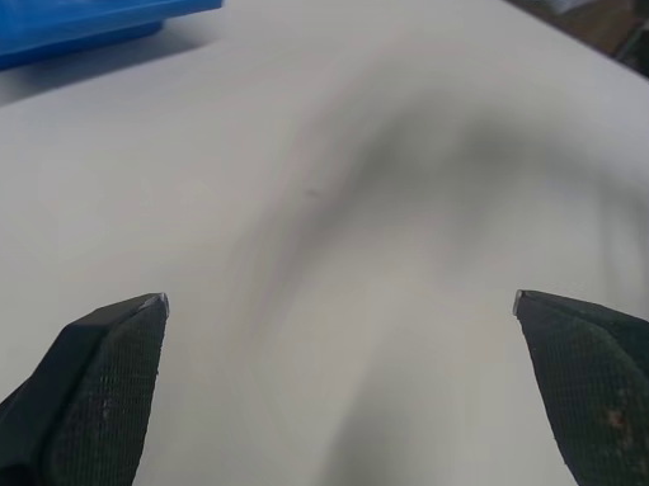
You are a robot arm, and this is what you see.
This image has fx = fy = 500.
Q1. What's the 3D distance the spot at pixel <625, 212> to the spot at pixel <395, 133>? (in meters)
A1. 0.164 m.

Q2. What's the 3D distance the spot at pixel <550, 419> to the spot at pixel <606, 475>? (in meters)
A2. 0.017 m.

Q3. What's the 3D distance the spot at pixel <52, 41> to the spot at pixel <59, 355>? (in meters)
A3. 0.162 m.

